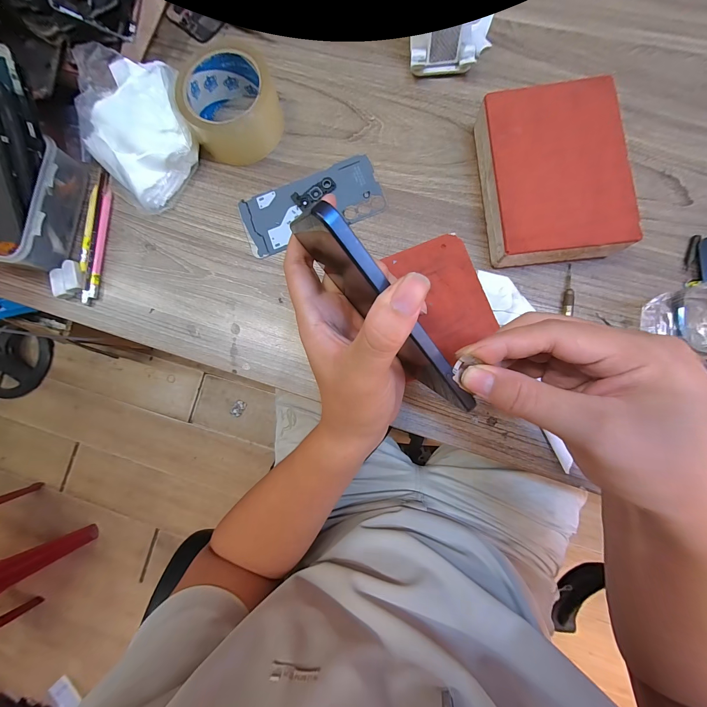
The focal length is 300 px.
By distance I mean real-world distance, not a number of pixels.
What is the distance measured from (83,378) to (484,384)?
4.646 feet

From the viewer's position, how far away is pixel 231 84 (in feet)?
1.095

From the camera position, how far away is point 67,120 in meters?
0.342

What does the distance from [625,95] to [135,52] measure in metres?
0.541

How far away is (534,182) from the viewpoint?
0.271 meters

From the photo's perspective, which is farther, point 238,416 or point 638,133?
point 238,416

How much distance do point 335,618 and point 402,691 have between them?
0.224 feet

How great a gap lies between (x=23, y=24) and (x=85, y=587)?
1423mm

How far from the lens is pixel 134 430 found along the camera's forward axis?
3.495ft

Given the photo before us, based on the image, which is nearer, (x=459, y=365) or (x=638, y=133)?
(x=459, y=365)

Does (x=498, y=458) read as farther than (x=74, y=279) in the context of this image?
No

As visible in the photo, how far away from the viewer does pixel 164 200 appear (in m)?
0.335

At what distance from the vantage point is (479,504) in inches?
16.99

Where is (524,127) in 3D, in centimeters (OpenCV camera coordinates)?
(15.9, -21.0, 27.7)

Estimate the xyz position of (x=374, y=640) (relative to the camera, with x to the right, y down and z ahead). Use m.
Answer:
(0.017, 0.233, 0.242)

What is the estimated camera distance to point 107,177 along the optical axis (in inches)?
13.48

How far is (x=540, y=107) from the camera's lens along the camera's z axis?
0.913ft

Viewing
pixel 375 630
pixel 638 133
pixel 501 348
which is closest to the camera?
pixel 501 348

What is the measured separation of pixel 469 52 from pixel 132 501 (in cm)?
149.1

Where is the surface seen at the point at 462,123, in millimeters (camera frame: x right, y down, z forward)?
(118, -249, 322)

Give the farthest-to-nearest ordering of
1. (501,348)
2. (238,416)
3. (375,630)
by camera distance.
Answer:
(238,416)
(375,630)
(501,348)

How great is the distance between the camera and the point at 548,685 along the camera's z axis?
0.227m

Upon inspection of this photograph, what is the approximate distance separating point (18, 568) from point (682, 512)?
4.639ft
